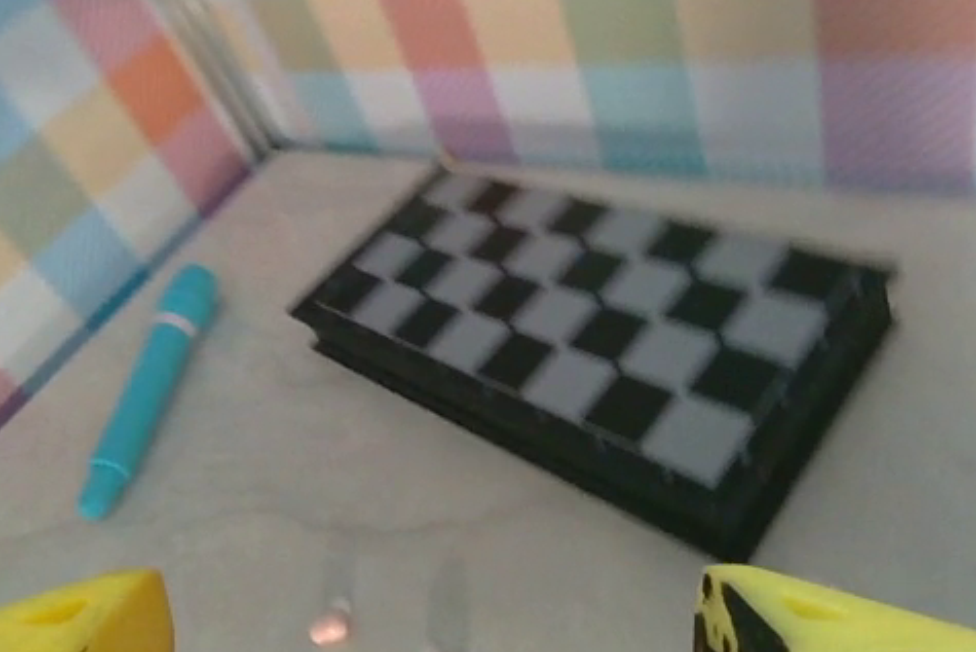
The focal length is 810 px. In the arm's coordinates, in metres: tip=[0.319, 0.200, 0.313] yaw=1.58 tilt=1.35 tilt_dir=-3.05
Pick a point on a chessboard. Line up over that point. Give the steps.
Chessboard: at (666, 363)
Going straight down, the gripper lands: below the image
Error right in the image ≈ 0.047 m
Error up in the image ≈ 0.265 m
Image right, in the arm's axes = (cos(yaw), sin(yaw)) = (cos(1.58), sin(1.58)) = (-0.009, 1.000)
Image up, in the arm's axes = (-sin(yaw), cos(yaw)) = (-1.000, -0.009)
Move = error right × image right + error up × image up = 0.047 × (-0.009, 1.000) + 0.265 × (-1.000, -0.009) = (-0.265, 0.045) m
New position = tip + move = (0.319, 0.200) + (-0.265, 0.045) = (0.054, 0.245) m
Distance to move = √((-0.265)² + 0.045²) = 0.269 m
Lined up before moving (within 0.02 m)? 0.269 ≥ 0.02, so no
